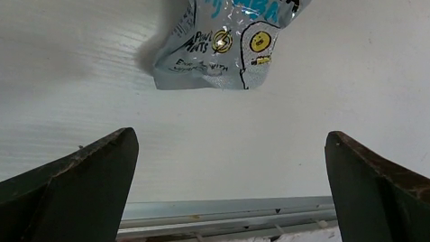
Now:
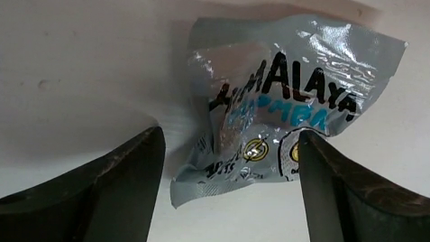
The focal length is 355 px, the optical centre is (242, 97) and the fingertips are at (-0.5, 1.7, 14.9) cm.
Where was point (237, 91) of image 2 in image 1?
out of view
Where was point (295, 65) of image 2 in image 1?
out of view
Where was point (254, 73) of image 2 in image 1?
out of view
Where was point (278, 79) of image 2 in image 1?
out of view
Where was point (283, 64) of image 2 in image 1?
out of view
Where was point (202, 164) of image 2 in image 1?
[181, 42]
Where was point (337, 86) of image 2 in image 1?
out of view
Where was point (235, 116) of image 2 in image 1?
out of view
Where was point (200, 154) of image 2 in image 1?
[178, 39]
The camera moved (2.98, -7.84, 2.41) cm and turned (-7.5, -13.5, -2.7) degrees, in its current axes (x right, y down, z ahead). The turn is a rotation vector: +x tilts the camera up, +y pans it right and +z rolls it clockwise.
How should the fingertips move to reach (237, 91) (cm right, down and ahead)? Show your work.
Match in image 1: out of view, so can't triangulate
Depth by eye ≈ 13.0 cm
Right of the camera = (x - centre x) · depth / focal length = (237 - 242) · 13.0 / 355 = -0.2 cm
Down from the camera = (y - centre y) · depth / focal length = (91 - 97) · 13.0 / 355 = -0.2 cm
From the fingertips = (right, down, depth) - fingertips = (-0.2, -0.2, 13.0) - (-0.5, 1.7, 14.9) = (0.3, -1.9, -1.9) cm
Would closing now pinch that exact spot? no
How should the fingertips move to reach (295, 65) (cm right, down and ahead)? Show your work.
Match in image 1: out of view, so can't triangulate
Depth by eye ≈ 13.6 cm
Right of the camera = (x - centre x) · depth / focal length = (295 - 242) · 13.6 / 355 = 2.0 cm
Down from the camera = (y - centre y) · depth / focal length = (65 - 97) · 13.6 / 355 = -1.2 cm
From the fingertips = (right, down, depth) - fingertips = (2.0, -1.2, 13.6) - (-0.5, 1.7, 14.9) = (2.5, -2.9, -1.3) cm
Would closing now pinch that exact spot? no
